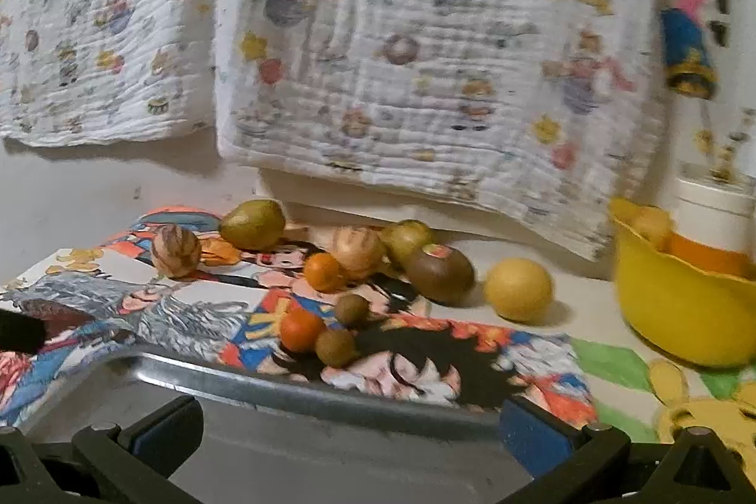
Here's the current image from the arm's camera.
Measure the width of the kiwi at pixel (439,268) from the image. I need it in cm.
That'd be about 6 cm.
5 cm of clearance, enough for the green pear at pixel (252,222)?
no
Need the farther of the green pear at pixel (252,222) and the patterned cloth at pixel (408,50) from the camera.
That's the green pear.
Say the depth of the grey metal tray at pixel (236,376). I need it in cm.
28 cm from the camera.
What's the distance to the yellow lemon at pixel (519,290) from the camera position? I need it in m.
About 0.37 m from the camera.
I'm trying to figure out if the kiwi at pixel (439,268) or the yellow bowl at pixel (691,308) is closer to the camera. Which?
It looks like the yellow bowl is nearer.
